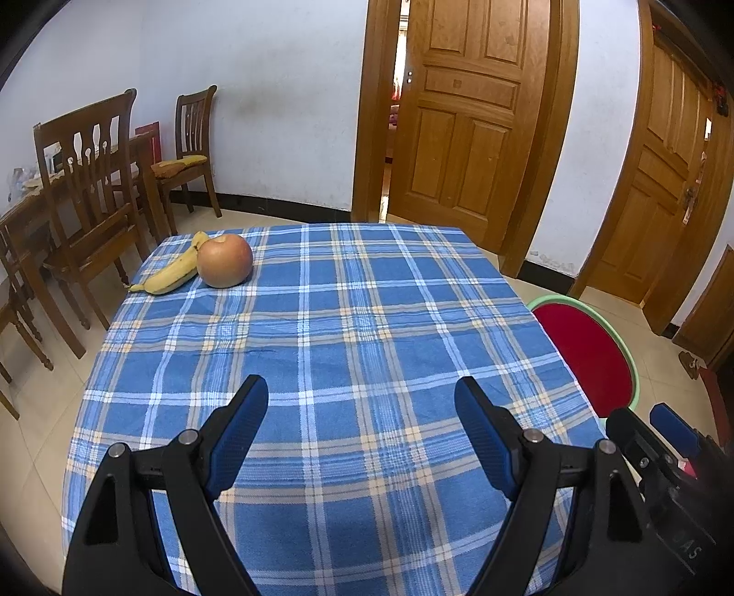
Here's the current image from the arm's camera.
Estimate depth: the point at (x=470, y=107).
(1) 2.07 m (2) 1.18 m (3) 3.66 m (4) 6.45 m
(2)
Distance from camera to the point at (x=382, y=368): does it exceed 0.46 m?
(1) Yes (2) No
(2)
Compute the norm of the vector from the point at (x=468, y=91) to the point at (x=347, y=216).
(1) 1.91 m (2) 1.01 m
(2)
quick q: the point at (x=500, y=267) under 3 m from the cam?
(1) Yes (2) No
(1)
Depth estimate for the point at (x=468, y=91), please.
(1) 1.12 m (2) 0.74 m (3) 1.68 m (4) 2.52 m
(1)
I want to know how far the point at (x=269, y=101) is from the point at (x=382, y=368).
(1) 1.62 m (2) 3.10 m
(1)
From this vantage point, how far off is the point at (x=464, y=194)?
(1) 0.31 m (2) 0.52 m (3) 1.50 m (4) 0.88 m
(3)
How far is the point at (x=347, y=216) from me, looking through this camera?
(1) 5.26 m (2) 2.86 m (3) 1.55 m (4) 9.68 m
(3)
